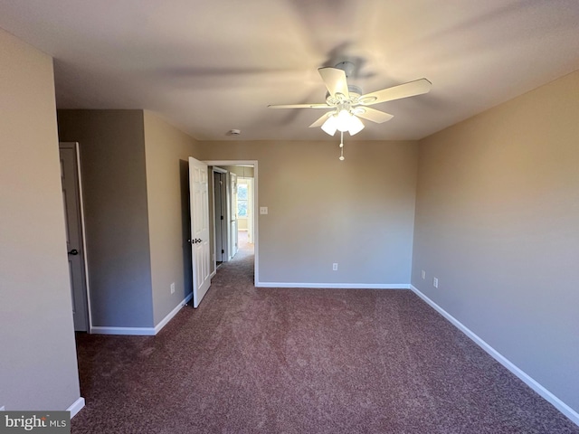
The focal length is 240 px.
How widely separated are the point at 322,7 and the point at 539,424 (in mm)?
2848

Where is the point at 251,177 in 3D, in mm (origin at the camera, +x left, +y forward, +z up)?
(1075, 6859, 1127)

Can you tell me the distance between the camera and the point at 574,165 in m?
1.66

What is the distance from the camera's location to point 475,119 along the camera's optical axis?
250 centimetres

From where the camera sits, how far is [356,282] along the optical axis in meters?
3.93

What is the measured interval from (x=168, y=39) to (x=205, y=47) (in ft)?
0.63

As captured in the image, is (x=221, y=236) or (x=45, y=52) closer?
(x=45, y=52)

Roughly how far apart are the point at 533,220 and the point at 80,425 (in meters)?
3.61

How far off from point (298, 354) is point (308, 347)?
0.50 ft

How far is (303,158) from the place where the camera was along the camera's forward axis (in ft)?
12.3

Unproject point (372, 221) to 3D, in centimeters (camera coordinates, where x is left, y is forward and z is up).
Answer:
(-132, 382, -6)

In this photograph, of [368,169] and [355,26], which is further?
[368,169]

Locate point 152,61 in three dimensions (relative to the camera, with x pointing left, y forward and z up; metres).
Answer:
(0.88, 1.53, 0.99)

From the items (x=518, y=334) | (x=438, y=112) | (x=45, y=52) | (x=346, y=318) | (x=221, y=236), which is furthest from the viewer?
(x=221, y=236)

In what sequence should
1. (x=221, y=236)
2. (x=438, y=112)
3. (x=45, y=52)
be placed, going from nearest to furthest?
(x=45, y=52)
(x=438, y=112)
(x=221, y=236)

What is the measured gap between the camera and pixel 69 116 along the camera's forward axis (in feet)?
7.70

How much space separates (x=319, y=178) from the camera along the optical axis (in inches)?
149

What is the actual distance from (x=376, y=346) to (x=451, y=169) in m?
2.22

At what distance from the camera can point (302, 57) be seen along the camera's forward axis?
148 centimetres

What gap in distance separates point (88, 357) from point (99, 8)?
272 cm

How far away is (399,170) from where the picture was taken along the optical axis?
3736 millimetres

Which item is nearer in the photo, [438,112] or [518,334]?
[518,334]

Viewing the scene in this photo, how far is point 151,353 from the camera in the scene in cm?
230
